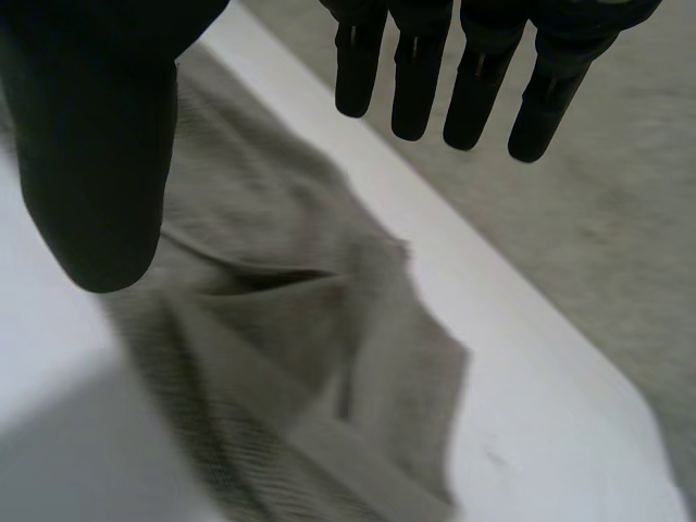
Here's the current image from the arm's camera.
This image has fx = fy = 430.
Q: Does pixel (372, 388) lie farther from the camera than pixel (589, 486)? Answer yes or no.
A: No
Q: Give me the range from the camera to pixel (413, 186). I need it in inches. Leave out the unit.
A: 24.2
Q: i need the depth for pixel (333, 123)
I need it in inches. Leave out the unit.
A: 23.1
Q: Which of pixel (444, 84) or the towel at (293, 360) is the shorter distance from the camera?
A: towel at (293, 360)
